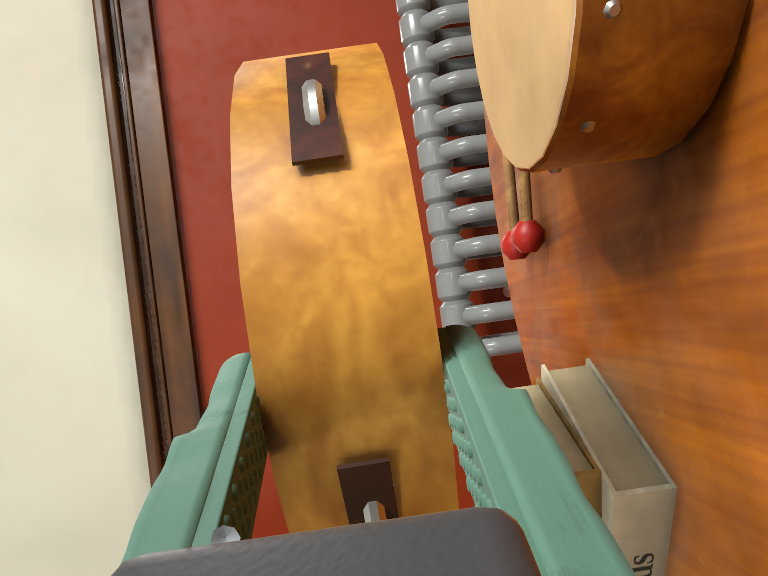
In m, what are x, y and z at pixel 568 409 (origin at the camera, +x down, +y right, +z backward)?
(0.067, 0.102, -0.357)

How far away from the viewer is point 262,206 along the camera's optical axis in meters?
0.149

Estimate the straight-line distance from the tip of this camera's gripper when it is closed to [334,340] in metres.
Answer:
0.025

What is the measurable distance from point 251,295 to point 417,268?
0.038m

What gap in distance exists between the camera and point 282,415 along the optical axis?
0.145 metres

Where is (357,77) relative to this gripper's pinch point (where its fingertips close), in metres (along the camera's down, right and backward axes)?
(-0.077, 0.001, -0.004)

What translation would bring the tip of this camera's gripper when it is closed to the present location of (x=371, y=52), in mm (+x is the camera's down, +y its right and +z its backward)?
(-89, 4, -18)

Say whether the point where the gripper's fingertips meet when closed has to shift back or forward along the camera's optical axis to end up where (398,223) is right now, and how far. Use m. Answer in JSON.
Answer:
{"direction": "back", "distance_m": 0.020}

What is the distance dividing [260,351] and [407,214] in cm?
4.5

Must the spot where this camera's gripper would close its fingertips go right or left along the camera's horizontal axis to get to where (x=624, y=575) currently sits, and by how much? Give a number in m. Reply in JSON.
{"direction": "right", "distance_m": 0.038}

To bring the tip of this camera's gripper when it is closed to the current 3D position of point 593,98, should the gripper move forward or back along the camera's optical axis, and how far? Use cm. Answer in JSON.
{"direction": "forward", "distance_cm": 5.2}

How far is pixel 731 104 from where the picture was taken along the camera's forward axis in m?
0.218

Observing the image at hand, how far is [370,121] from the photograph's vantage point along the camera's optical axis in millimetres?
159

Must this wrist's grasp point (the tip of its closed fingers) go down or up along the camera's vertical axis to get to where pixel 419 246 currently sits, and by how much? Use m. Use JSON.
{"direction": "up", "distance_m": 0.030}

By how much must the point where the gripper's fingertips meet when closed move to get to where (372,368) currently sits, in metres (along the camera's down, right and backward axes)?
(-0.003, 0.005, 0.024)

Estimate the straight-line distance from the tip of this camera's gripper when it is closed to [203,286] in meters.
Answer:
0.868

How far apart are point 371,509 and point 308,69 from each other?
0.373ft

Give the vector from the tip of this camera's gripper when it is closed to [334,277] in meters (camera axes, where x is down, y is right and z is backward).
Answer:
(-0.023, -0.003, 0.023)

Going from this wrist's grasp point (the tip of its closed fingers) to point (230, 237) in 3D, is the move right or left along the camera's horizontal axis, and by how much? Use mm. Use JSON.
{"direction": "left", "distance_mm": 230}

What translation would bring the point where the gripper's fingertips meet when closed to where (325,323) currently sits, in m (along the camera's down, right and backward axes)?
(-0.013, -0.005, 0.023)
